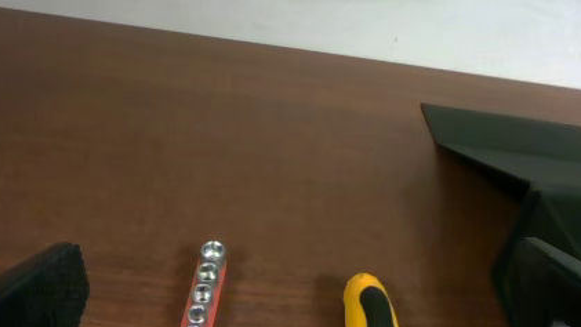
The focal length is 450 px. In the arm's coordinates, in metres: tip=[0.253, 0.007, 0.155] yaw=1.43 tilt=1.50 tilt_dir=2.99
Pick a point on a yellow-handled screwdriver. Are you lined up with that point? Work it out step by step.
Yellow-handled screwdriver: pixel (371, 319)
Where the gripper would land if lowered vertically: below the picture
Offset right in the picture ≈ 0.061 m
Offset up in the picture ≈ 0.086 m
Picture right, in the arm's axes = (cos(yaw), sin(yaw)) = (cos(1.43), sin(1.43)) = (0.140, 0.990)
Picture up, in the arm's axes = (-sin(yaw), cos(yaw)) = (-0.990, 0.140)
Move = offset right × picture right + offset up × picture up = 0.061 × (0.140, 0.990) + 0.086 × (-0.990, 0.140) = (-0.077, 0.072) m
New position = tip + move = (0.253, 0.007) + (-0.077, 0.072) = (0.176, 0.079) m
Length of the move = √((-0.077)² + 0.072²) = 0.105 m
Lined up (within 0.02 m)? 0.105 ≥ 0.02, so no
